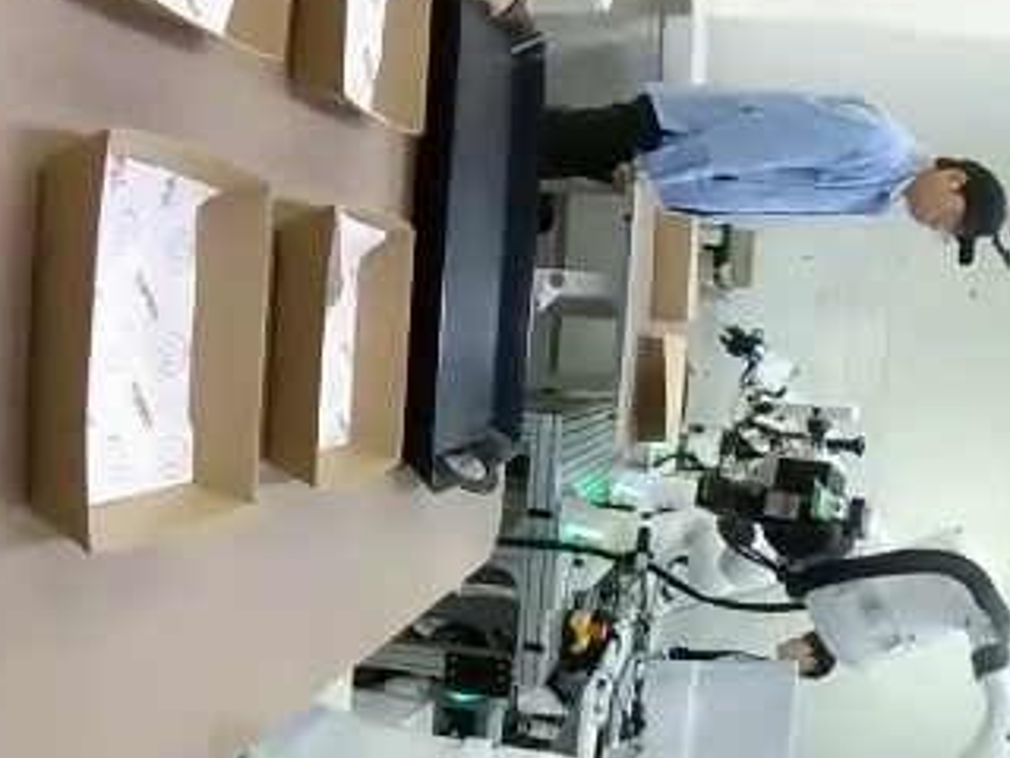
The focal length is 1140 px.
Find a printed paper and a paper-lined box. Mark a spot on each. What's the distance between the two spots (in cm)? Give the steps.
Printed paper: pixel (140, 320), depth: about 44.1 cm
Paper-lined box: pixel (156, 232), depth: about 43.8 cm
Offset in the image plane: about 3.6 cm
Depth offset = 44.1 - 43.8 = 0.3 cm
Straight-line distance = sqrt(offset in the image plane^2 + depth offset^2) = sqrt(3.6^2 + 0.3^2) = 3.6 cm
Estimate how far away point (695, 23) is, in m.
3.771
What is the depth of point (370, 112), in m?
0.652
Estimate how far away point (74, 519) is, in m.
0.388
